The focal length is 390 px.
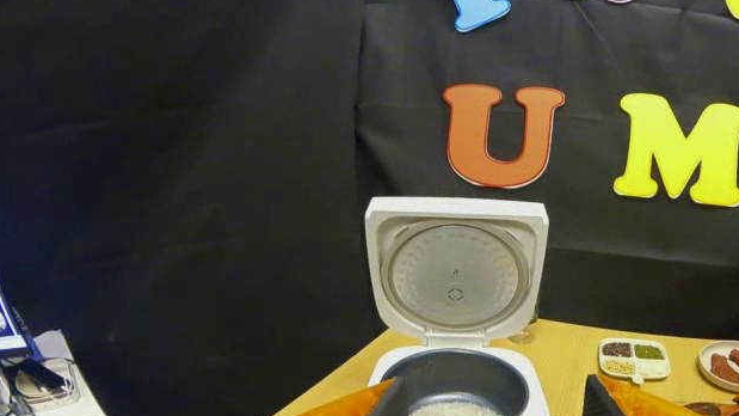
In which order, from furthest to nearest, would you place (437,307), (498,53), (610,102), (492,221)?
(498,53) > (610,102) > (437,307) > (492,221)

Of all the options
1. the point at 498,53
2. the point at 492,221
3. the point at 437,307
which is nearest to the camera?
the point at 492,221

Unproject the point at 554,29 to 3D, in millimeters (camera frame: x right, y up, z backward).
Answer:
(420, 522, -778)

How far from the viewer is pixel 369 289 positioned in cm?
114.4

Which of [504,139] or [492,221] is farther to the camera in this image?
[504,139]

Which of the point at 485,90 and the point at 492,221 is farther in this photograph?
the point at 485,90

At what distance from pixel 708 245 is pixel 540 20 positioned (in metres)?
0.78

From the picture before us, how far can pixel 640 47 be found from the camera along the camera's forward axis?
66.4 centimetres

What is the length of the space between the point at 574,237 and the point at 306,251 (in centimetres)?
69.0

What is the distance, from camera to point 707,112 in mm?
597

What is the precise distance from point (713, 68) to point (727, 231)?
0.47 m

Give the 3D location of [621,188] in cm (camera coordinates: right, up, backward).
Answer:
(58.2, 5.8, -74.8)

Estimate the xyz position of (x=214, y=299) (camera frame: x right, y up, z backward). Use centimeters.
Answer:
(-38.4, -22.8, -83.2)

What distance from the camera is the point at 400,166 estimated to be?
1.05 m

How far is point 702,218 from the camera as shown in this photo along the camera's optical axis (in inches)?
25.02

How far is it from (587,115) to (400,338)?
728 mm

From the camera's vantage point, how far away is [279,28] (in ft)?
2.81

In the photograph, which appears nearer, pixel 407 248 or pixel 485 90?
pixel 407 248

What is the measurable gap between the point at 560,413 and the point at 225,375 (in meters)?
0.78

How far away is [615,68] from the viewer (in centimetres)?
71.3

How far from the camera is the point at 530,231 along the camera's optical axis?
420mm

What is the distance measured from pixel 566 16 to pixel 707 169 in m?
0.57

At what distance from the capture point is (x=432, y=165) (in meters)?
1.00
